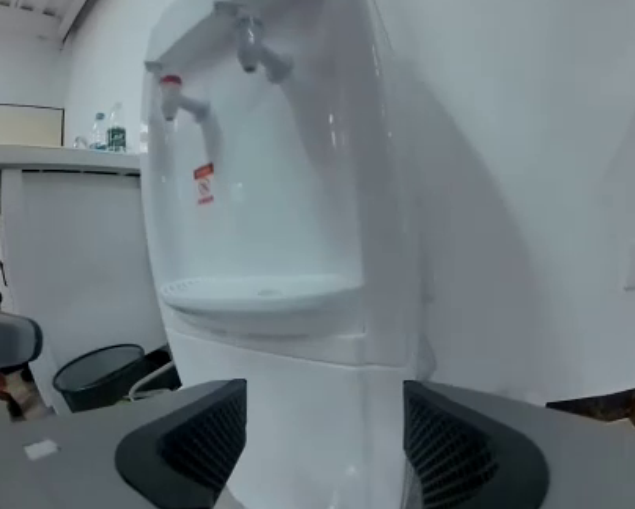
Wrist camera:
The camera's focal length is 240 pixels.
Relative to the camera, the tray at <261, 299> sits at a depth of 15.5 cm.
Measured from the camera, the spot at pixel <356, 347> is 15.2 cm away.
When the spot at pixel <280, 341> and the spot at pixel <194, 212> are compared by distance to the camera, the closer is the spot at pixel <280, 341>.
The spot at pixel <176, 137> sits 24.3 cm from the camera.
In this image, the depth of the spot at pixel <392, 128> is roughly 12.8 cm.
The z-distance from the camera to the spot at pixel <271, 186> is 19.8 cm.
